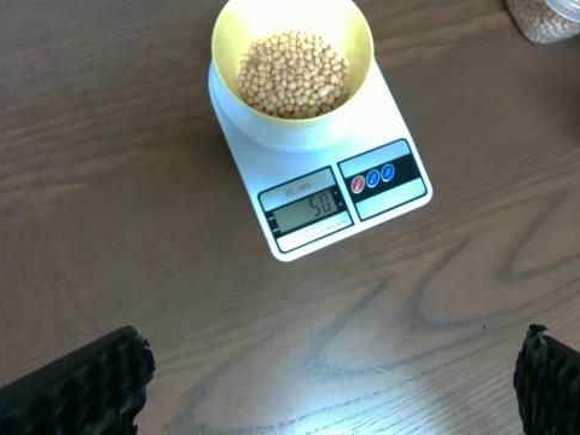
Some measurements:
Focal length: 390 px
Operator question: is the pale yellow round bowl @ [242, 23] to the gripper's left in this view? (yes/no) Yes.
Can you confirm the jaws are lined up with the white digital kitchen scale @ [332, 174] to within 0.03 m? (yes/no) No.
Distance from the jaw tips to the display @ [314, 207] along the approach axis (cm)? The display @ [314, 207]: 23.1 cm.
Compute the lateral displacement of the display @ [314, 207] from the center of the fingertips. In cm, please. Maybe 1.9 cm left.
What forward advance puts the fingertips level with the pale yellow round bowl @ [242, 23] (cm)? 27.0 cm ahead.
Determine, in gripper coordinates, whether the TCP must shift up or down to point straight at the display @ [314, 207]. In the end effector's frame, the vertical direction toward the display @ [314, 207] is down.
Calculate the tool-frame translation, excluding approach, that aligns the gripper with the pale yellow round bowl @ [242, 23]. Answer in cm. Move the gripper 7.5 cm left and 7.4 cm up.
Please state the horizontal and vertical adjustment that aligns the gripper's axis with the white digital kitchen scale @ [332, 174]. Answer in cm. You'd move 0.4 cm left and 4.2 cm down.
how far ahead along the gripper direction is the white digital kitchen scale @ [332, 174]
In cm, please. Roughly 24.7 cm ahead of the tips.
